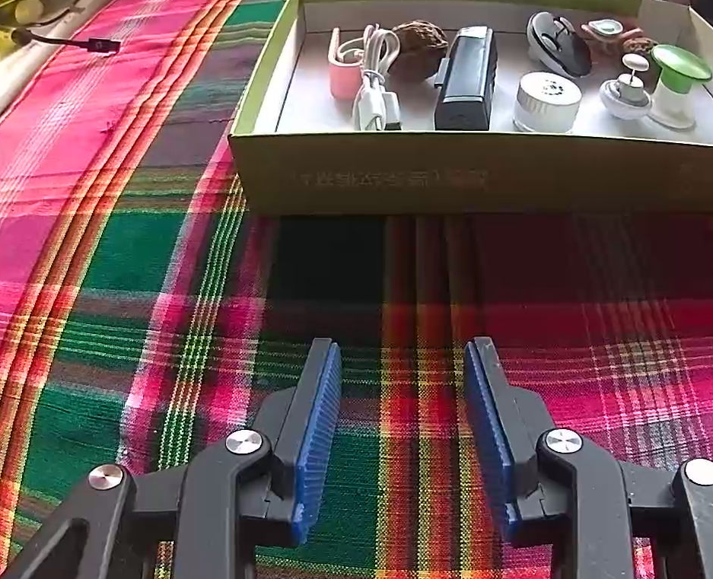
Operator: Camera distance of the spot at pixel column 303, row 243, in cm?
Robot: 15.9
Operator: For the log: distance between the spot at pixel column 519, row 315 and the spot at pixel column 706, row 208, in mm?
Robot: 99
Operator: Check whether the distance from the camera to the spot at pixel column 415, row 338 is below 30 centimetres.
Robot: Yes
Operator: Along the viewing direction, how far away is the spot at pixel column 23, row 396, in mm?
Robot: 132
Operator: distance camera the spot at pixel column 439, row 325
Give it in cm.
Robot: 13.9
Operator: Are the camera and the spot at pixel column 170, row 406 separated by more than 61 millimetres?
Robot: Yes
